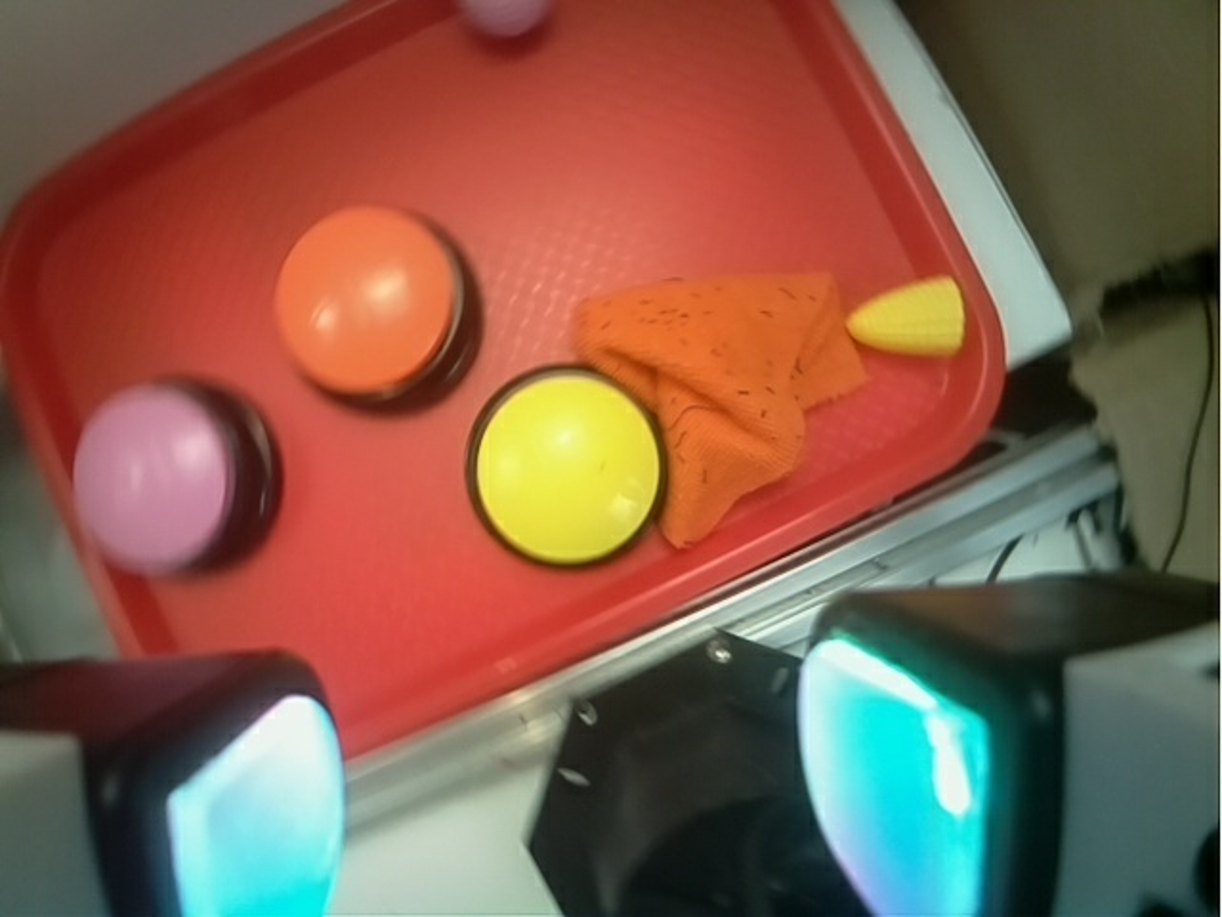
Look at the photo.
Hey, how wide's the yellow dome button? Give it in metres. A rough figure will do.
Approximately 0.08 m.
